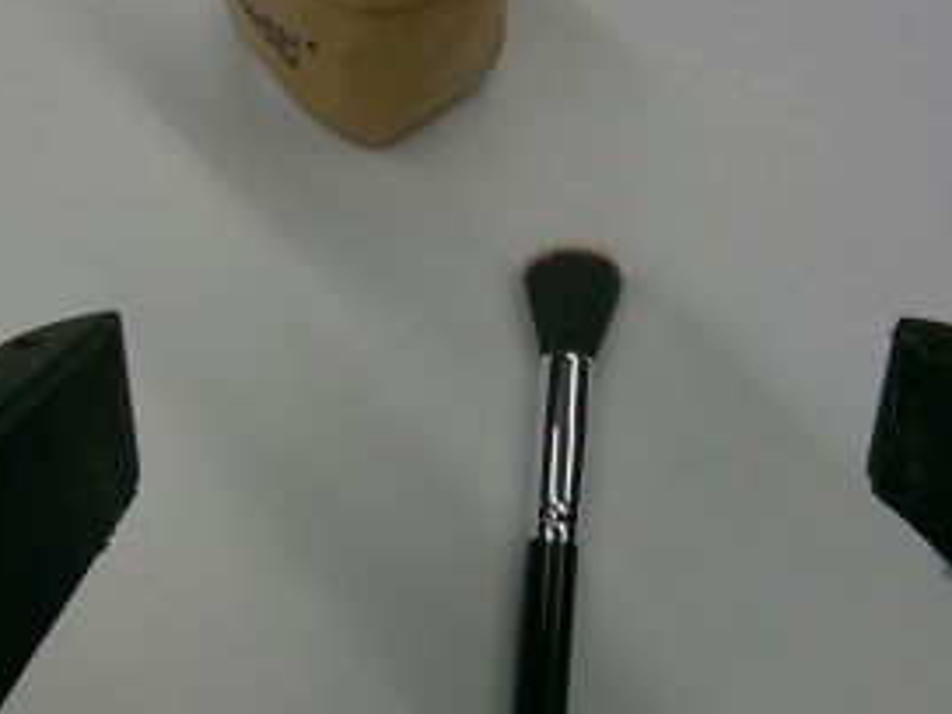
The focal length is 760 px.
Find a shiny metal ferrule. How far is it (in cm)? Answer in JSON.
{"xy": [565, 369], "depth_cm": 19.2}
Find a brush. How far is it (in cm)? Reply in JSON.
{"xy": [575, 281], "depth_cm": 19.7}
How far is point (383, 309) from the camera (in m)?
0.20
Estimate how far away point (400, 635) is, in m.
0.17
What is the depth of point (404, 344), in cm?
20.2
